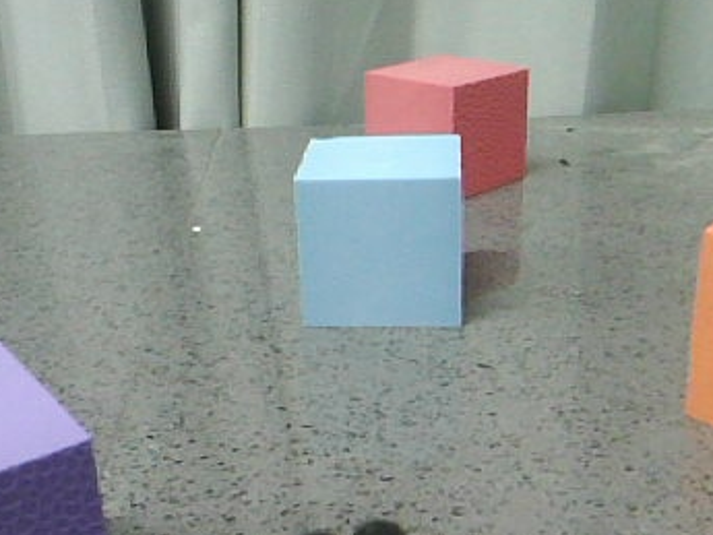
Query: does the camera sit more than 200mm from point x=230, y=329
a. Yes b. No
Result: a.
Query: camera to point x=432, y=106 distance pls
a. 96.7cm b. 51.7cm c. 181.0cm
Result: b.
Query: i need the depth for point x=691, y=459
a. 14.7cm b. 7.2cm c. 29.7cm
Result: c.
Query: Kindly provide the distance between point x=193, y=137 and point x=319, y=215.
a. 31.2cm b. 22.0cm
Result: a.
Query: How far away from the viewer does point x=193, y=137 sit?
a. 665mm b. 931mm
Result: a.
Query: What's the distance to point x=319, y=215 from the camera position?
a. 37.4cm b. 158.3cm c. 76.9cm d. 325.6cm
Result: a.
